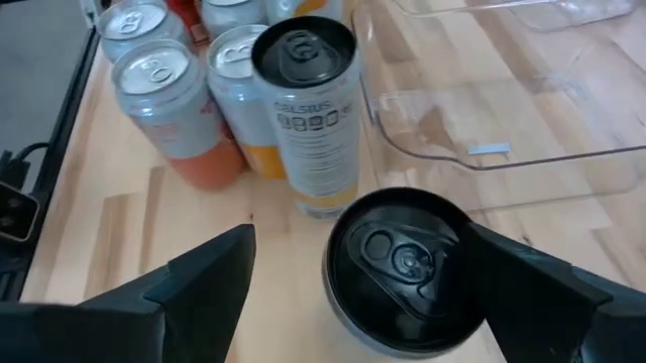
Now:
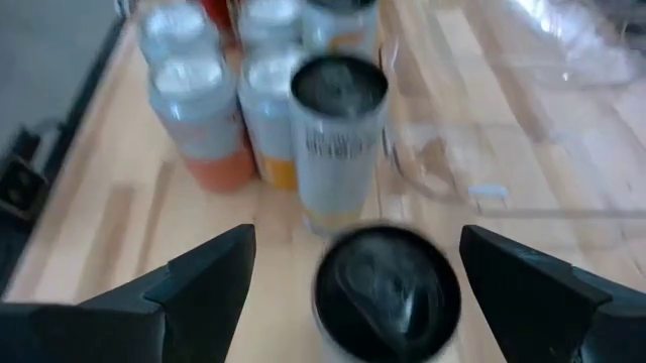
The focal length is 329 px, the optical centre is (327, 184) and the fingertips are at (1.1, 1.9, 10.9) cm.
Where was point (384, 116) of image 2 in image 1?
[357, 76]
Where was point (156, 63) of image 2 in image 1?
[120, 63]
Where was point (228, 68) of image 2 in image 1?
[197, 59]
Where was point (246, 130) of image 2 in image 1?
[225, 121]
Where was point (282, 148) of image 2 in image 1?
[263, 133]
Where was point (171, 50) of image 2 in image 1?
[132, 48]
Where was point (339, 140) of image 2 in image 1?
[312, 109]
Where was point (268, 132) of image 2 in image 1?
[246, 118]
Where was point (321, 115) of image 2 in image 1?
[287, 86]
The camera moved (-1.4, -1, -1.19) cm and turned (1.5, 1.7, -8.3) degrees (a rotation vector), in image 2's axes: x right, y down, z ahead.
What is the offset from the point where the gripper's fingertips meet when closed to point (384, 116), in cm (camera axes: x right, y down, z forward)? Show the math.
In image 1: (357, 76)
Lens distortion: small
Corrected for the turn = (357, 76) rotated by (-1.5, -1.7, 8.3) degrees = (361, 90)
Disparity in y = 90 − 116 = -26 px
Pixels from centre = 90 − 184 = -94 px
Depth = (focal length × move down − pixels from centre × move ahead) / disparity = (329 × (-1) − (-94) × (-1.19)) / (-26) = (-329 − 111.86) / (-26) = -440.86 / (-26) = 17.0 cm
Right of the camera = (x − centre x) × depth / focal length = (384 − 327) × 17.0 / 329 = 2.9 cm
Down from the camera = (y − centre y) × depth / focal length = (116 − 184) × 17.0 / 329 = -3.5 cm
Offset = (right, down, depth) − fingertips = (2.9, -3.5, 17.0) − (1.1, 1.9, 10.9) = (1.8, -5.4, 6.1) cm
Is that point where the fingertips would close? no
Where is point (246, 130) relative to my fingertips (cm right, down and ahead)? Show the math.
In image 1: (225, 121)
Lens distortion: small
Corrected for the turn = (225, 121) rotated by (-1.5, -1.7, 8.3) degrees = (224, 115)
Disparity in x = 224 − 246 = -22 px
Pixels from centre = 224 − 327 = -103 px
Depth = (focal length × move right − pixels from centre × move ahead) / disparity = (329 × (-1.4) − (-103) × (-1.19)) / (-22) = (-460.6 − 122.57) / (-22) = -583.17 / (-22) = 26.5 cm
Right of the camera = (x − centre x) × depth / focal length = (246 − 327) × 26.5 / 329 = -6.5 cm
Down from the camera = (y − centre y) × depth / focal length = (130 − 184) × 26.5 / 329 = -4.3 cm
Offset = (right, down, depth) − fingertips = (-6.5, -4.3, 26.5) − (1.1, 1.9, 10.9) = (-7.6, -6.2, 15.6) cm
Is that point where the fingertips would close? no
